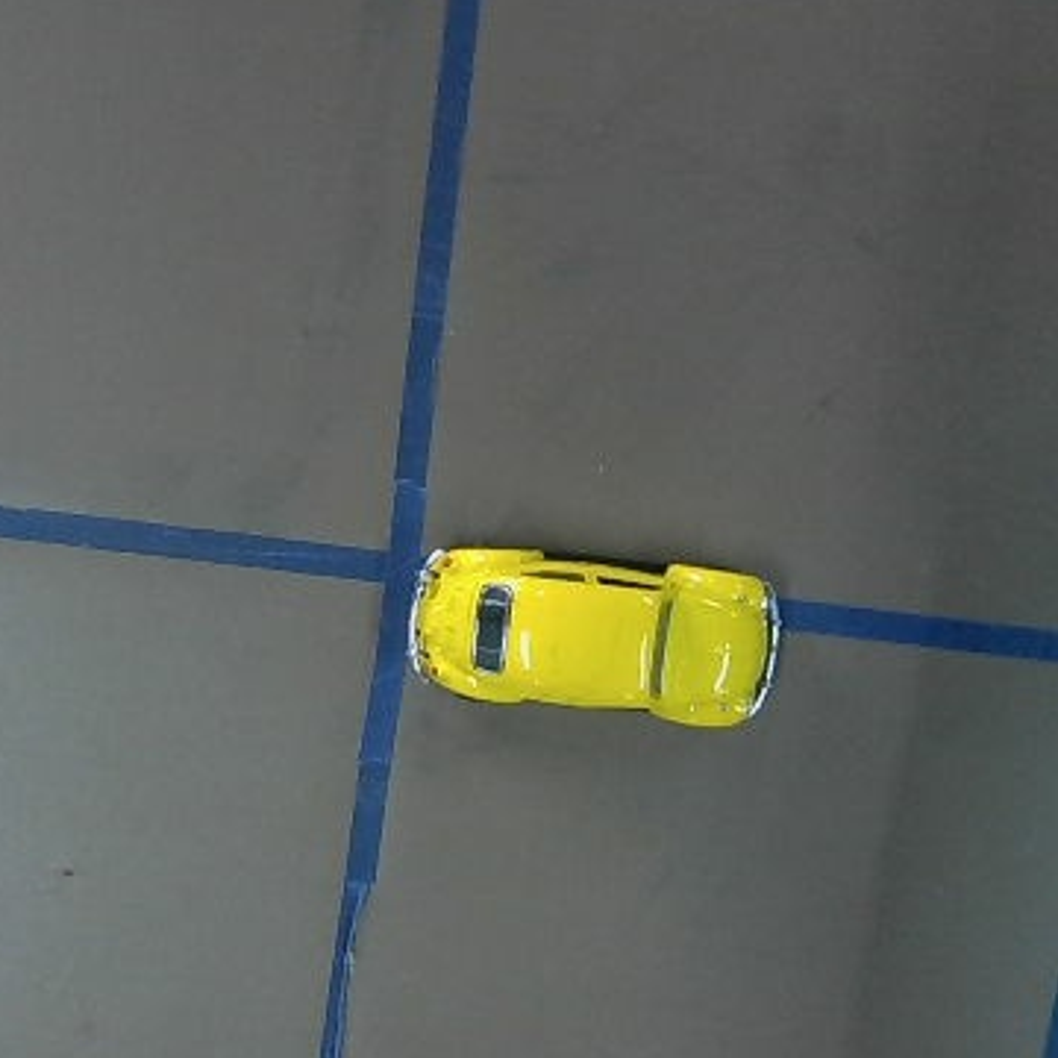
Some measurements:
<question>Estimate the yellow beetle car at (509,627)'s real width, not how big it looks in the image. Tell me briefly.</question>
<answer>Approximately 0.042 m.</answer>
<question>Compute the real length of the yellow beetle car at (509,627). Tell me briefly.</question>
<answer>Roughly 0.110 m at its longest.</answer>
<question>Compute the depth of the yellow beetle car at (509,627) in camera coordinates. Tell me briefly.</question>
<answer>About 0.397 m from the camera.</answer>
